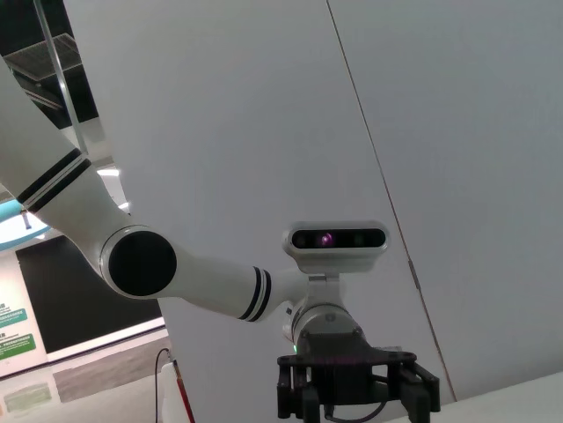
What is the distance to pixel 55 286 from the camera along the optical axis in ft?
16.432

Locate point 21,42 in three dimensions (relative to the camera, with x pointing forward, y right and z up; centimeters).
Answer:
(300.7, -148.7, 95.2)

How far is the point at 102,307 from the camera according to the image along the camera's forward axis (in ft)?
16.347

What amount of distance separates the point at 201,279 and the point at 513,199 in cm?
49.3

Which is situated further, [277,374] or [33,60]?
[33,60]

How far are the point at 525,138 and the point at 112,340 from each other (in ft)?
15.819

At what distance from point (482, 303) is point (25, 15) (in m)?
3.086

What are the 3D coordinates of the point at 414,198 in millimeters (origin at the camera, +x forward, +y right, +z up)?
(775, 185, 21)

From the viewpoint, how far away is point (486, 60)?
0.772 metres

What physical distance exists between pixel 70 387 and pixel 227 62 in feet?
14.289

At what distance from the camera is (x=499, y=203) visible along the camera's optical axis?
2.512 ft

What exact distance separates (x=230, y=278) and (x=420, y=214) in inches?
14.45

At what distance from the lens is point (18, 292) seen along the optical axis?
5.084 m

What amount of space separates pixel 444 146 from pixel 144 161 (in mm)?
441

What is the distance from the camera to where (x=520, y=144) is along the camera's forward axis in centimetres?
76.6

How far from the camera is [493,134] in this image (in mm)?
769

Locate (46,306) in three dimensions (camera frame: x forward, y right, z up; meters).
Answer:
(5.017, -2.250, -0.868)

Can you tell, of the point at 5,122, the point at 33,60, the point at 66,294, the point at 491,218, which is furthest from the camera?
the point at 66,294

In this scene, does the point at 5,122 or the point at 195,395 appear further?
the point at 195,395

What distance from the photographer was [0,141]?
42.9 centimetres

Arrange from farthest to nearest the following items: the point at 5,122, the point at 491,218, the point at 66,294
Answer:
the point at 66,294
the point at 491,218
the point at 5,122

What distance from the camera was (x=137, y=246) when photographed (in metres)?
0.452
